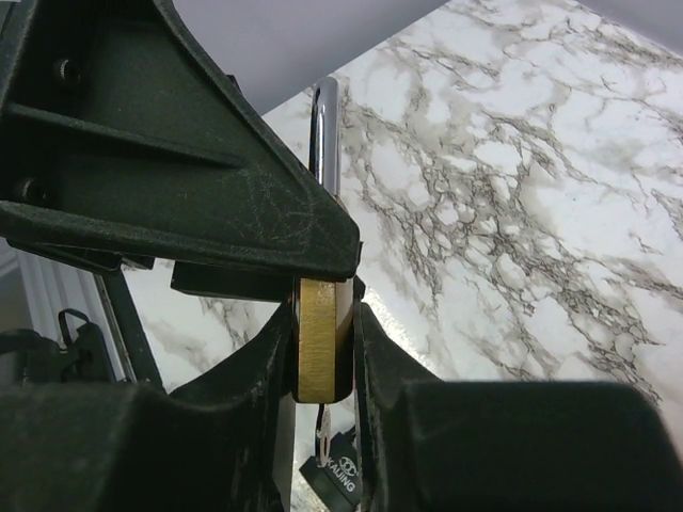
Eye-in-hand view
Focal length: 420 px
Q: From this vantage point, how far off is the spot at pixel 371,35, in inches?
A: 24.4 in.
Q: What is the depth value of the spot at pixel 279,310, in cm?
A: 13.4 cm.
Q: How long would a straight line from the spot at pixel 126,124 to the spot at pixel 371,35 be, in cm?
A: 60.8 cm.
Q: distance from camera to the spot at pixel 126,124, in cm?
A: 10.0 cm.
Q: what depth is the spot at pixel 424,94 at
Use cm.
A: 55.0 cm.
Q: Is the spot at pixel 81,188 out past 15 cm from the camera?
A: No.
